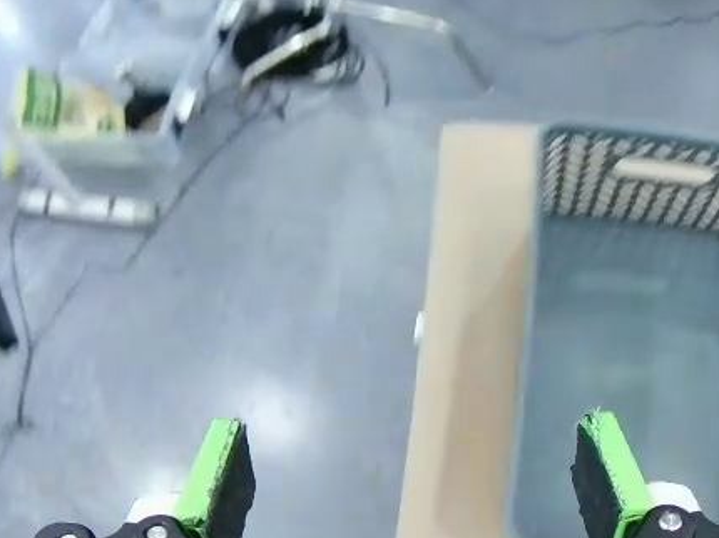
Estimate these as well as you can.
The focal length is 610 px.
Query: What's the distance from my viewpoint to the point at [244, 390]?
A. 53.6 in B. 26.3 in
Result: A
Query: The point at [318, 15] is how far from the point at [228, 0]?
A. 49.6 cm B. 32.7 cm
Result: B
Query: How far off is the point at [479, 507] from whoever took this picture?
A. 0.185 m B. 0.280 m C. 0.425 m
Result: C
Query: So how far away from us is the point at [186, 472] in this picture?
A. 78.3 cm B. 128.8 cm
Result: B
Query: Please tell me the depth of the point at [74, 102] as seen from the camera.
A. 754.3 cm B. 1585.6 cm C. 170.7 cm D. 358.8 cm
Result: C
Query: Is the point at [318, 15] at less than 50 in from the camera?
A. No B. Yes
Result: A
